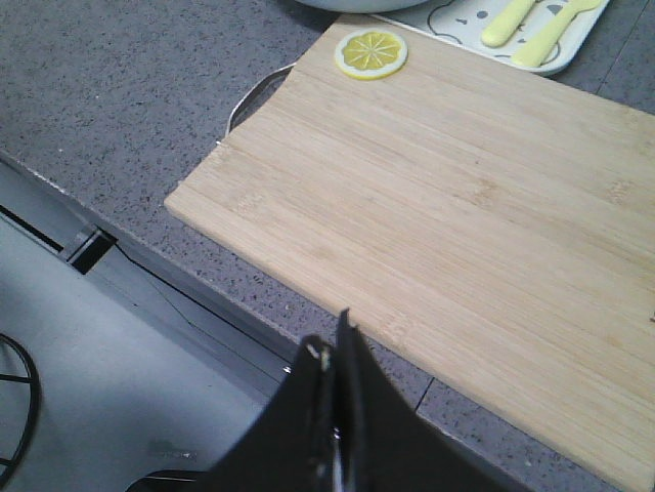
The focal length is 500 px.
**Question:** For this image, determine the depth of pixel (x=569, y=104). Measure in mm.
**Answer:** 366 mm

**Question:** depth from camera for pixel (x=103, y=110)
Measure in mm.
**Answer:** 431 mm

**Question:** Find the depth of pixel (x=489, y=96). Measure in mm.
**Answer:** 377 mm

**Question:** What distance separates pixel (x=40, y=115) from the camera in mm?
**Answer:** 437 mm

